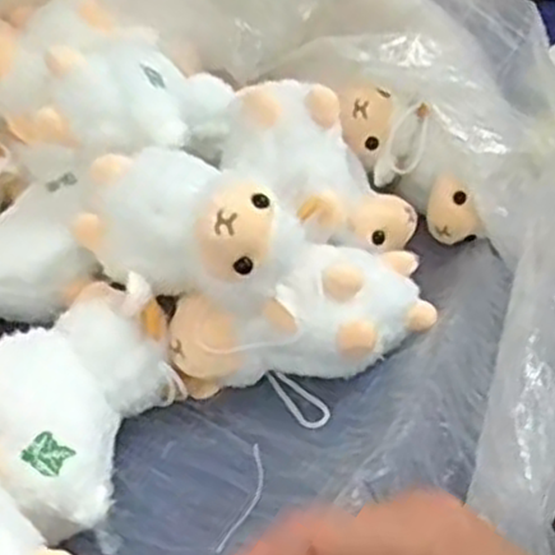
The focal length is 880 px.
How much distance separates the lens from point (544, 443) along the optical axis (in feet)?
1.16

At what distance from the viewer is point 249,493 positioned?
0.40 m

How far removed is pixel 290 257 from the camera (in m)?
0.39

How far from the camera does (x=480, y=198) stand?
462 millimetres

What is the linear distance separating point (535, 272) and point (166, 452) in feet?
0.65

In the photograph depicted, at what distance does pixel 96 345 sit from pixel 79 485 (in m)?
0.06

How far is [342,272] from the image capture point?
411 mm

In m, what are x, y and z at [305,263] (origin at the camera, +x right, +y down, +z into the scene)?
(0.014, -0.006, 0.402)

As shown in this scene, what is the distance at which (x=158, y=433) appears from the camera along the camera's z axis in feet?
1.40

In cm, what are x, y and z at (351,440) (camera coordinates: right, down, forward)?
(3.4, 7.6, 40.2)

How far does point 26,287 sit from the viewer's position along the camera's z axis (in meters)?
0.46

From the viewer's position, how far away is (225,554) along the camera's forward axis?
0.37 meters

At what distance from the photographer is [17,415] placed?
0.37 metres

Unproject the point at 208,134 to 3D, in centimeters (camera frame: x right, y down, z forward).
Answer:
(-3.4, -7.3, 48.8)
